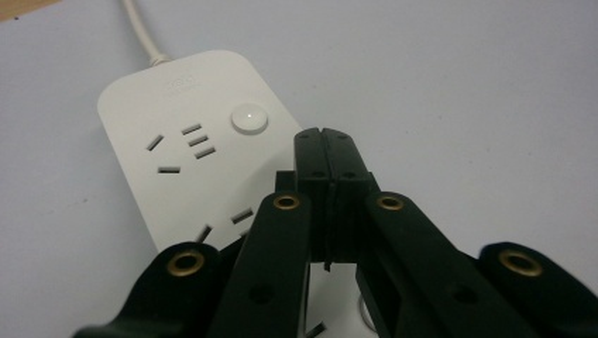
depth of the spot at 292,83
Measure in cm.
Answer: Estimated at 18.4 centimeters.
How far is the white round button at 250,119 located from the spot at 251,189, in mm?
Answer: roughly 31 millimeters
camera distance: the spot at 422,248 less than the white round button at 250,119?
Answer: yep
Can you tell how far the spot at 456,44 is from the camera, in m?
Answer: 0.222 meters, roughly.
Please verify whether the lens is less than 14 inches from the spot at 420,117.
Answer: yep
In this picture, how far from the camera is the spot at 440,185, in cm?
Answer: 15.9 centimeters, roughly.
